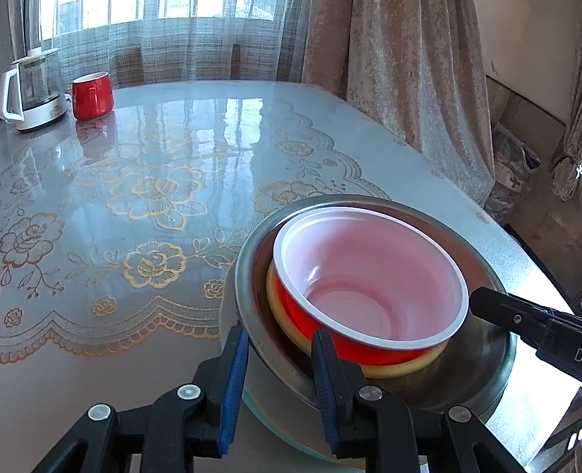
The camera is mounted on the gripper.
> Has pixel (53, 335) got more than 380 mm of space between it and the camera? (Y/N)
N
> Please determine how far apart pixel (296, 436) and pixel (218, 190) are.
Looks like 278 mm.
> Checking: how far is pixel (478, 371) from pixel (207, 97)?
Roughly 686 mm.
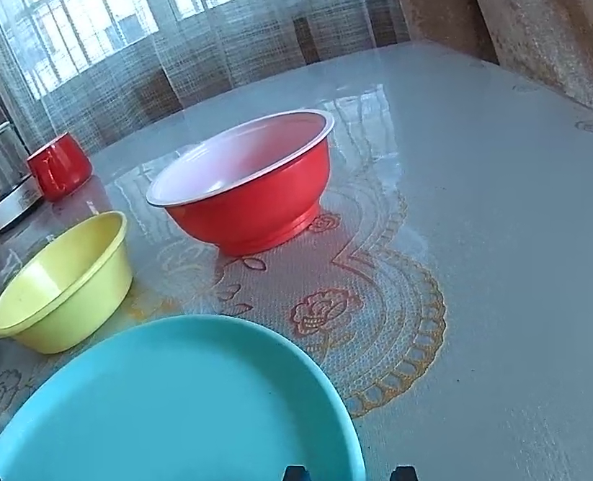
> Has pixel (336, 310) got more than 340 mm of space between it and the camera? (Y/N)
N
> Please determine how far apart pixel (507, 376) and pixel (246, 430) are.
Looks like 97 mm.
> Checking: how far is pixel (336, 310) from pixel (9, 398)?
Roughly 224 mm.
